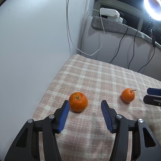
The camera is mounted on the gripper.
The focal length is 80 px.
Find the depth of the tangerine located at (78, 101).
0.133 meters

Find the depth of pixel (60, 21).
0.144 meters

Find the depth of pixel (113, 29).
0.326 meters

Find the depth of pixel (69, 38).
0.246 meters

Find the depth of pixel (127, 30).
0.301 meters

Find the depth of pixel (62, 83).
0.196 meters

